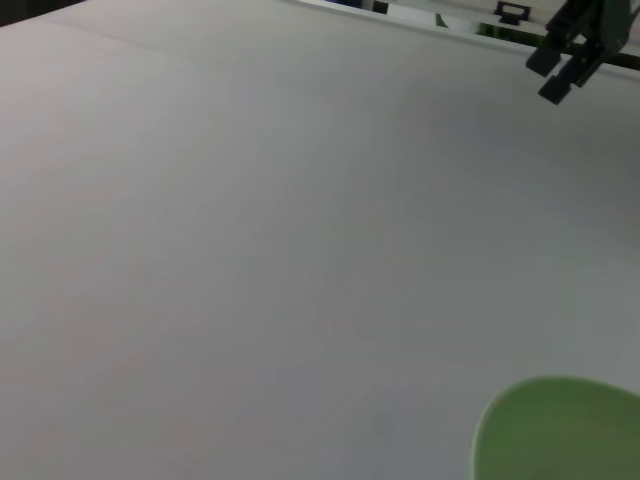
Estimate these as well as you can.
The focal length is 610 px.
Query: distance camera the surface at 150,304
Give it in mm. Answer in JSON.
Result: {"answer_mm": 382}
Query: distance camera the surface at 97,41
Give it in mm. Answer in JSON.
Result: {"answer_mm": 703}
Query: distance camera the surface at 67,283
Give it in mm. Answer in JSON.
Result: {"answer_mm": 387}
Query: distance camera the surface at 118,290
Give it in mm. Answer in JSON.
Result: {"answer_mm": 388}
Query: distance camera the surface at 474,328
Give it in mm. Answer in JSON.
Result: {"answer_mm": 401}
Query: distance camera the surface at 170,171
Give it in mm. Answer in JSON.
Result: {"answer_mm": 503}
